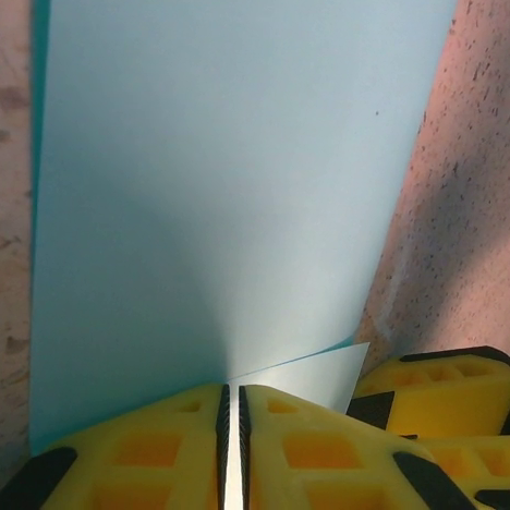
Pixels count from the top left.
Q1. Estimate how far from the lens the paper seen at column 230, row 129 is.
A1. roughly 7.4cm

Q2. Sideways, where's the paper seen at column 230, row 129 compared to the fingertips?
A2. 0.1cm left

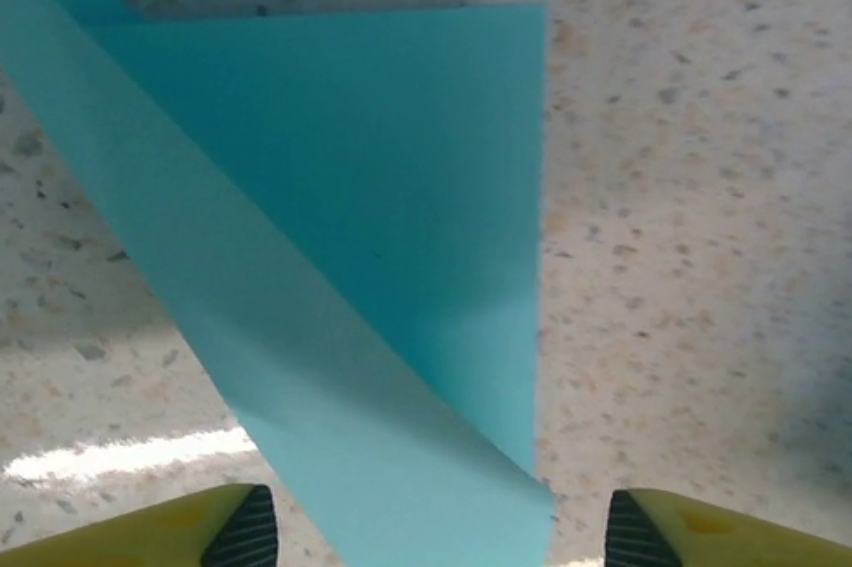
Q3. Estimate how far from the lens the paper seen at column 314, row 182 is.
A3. roughly 11.5cm

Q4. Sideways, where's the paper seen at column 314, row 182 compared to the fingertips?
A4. 2.2cm left

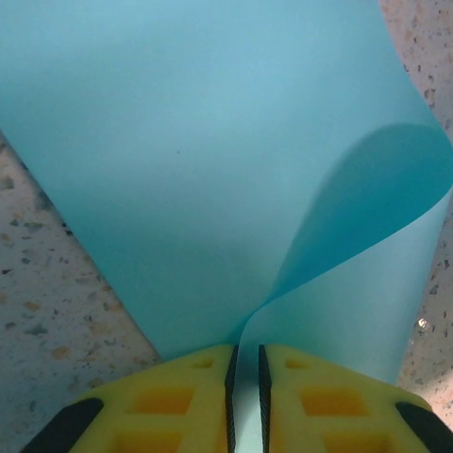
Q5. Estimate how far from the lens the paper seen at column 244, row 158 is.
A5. roughly 8.7cm

